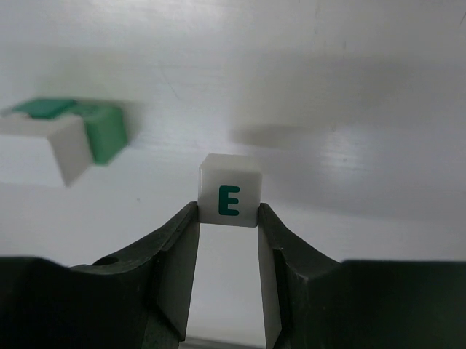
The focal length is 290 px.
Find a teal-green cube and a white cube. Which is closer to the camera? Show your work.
Teal-green cube: pixel (104, 123), depth: about 17.1 cm
White cube: pixel (230, 178), depth: about 13.1 cm
Depths: 13.1 < 17.1
Closer to the camera: white cube
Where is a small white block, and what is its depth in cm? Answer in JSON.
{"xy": [42, 152], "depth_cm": 13.9}
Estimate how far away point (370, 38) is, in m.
0.147
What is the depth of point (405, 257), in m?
0.223
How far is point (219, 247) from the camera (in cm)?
24.3
